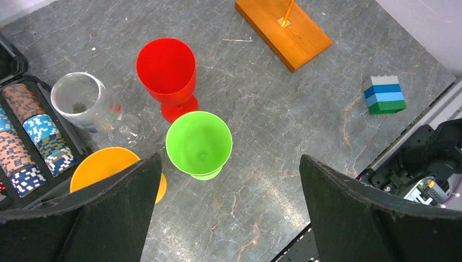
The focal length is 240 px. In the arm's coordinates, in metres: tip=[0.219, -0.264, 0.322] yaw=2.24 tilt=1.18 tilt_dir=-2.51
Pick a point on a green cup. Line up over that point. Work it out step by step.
Green cup: at (199, 139)
Going straight down, the gripper lands at: (219, 190)
Offset right in the picture: about -0.035 m
Offset up in the picture: about 0.075 m
Picture right, in the arm's axes = (cos(yaw), sin(yaw)) = (cos(2.24), sin(2.24)) = (-0.620, 0.784)
Picture up, in the arm's axes = (-sin(yaw), cos(yaw)) = (-0.784, -0.620)
Move = offset right * picture right + offset up * picture up = -0.035 * (-0.620, 0.784) + 0.075 * (-0.784, -0.620) = (-0.037, -0.074) m
Goal = tip + move = (0.219, -0.264) + (-0.037, -0.074) = (0.182, -0.338) m
Distance to move = sqrt((-0.037)^2 + (-0.074)^2) = 0.083 m
Already lined up (within 0.02 m)? 0.083 >= 0.02, so no
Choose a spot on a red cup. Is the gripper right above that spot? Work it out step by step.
Red cup: at (165, 61)
Going straight down, the gripper lands at: (219, 190)
Offset right in the picture: about -0.088 m
Offset up in the picture: about 0.185 m
Picture right, in the arm's axes = (cos(yaw), sin(yaw)) = (cos(2.24), sin(2.24)) = (-0.620, 0.784)
Picture up, in the arm's axes = (-sin(yaw), cos(yaw)) = (-0.784, -0.620)
Move = offset right * picture right + offset up * picture up = -0.088 * (-0.620, 0.784) + 0.185 * (-0.784, -0.620) = (-0.090, -0.184) m
Goal = tip + move = (0.219, -0.264) + (-0.090, -0.184) = (0.129, -0.448) m
Distance to move = sqrt((-0.090)^2 + (-0.184)^2) = 0.205 m
Lined up (within 0.02 m)? 0.205 >= 0.02, so no
